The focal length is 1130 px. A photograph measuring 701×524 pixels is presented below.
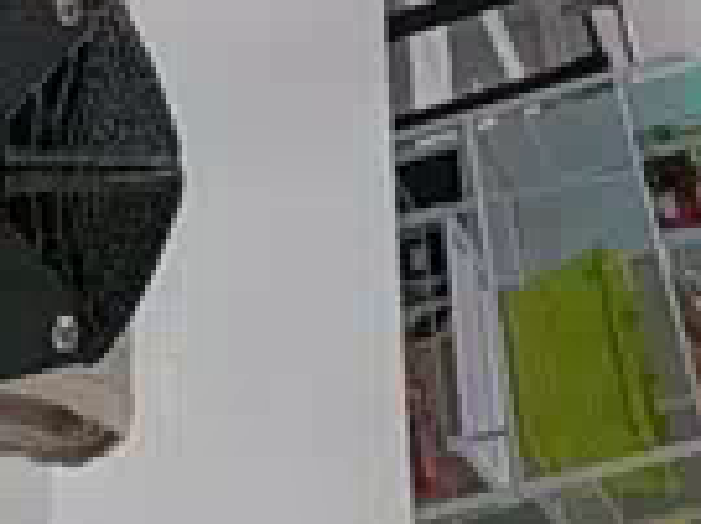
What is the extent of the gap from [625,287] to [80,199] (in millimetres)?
1711

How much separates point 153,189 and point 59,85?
0.038 meters

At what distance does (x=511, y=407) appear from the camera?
1730mm

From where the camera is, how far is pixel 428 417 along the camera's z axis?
1.857m

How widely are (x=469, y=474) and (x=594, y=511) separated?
1.603ft

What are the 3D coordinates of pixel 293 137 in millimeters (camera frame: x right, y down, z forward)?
(-29, -70, 639)

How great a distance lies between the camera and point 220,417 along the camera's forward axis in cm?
47.5

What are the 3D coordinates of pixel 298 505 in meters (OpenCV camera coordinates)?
(-0.020, 0.107, 0.524)

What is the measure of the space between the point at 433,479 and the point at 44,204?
169.4 centimetres

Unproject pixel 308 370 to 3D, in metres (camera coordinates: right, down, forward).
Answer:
(-0.018, 0.053, 0.577)

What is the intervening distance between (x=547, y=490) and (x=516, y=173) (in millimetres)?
794

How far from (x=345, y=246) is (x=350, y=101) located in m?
0.128

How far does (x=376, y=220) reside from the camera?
740mm

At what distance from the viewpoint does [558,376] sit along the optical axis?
169.5cm

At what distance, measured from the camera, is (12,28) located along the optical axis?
159 millimetres

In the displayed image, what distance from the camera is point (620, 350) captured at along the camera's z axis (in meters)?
1.652

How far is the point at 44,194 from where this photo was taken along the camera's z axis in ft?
0.551

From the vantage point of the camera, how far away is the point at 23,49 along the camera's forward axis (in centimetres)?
16.1
